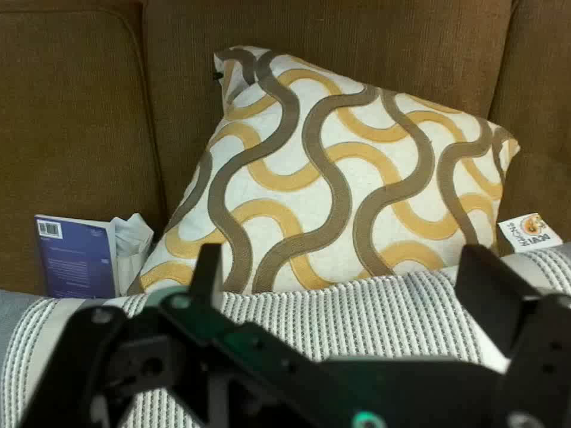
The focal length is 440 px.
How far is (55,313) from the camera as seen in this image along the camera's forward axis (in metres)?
0.396

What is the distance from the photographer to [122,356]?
0.103 metres

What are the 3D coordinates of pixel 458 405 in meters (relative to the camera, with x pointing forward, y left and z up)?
(0.086, -0.033, -0.037)

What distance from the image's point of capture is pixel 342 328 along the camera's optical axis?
36.0 centimetres

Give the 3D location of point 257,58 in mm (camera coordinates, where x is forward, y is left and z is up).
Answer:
(573, 38, 205)

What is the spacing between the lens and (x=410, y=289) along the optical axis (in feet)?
1.231

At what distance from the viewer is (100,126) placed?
2.186ft

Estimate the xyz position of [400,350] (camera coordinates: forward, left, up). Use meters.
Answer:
(0.345, -0.088, -0.106)

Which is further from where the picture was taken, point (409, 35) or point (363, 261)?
point (409, 35)

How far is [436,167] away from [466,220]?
6.7 centimetres

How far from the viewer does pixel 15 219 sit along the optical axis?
2.386 feet

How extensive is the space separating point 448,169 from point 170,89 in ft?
1.399

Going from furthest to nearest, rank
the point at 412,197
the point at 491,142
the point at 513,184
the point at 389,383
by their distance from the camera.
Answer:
the point at 513,184 → the point at 491,142 → the point at 412,197 → the point at 389,383

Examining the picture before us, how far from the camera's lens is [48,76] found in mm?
635

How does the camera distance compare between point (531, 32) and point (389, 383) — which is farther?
point (531, 32)

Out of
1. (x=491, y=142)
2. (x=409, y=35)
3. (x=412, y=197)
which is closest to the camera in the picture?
(x=412, y=197)

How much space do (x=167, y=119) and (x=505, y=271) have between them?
24.93 inches

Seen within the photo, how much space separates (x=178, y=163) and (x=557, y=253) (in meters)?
0.537

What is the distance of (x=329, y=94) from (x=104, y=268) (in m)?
0.500

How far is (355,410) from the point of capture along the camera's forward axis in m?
0.072

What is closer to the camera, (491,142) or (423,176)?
(423,176)

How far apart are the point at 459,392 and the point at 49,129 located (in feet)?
2.381

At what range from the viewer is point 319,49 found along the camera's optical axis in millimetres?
644
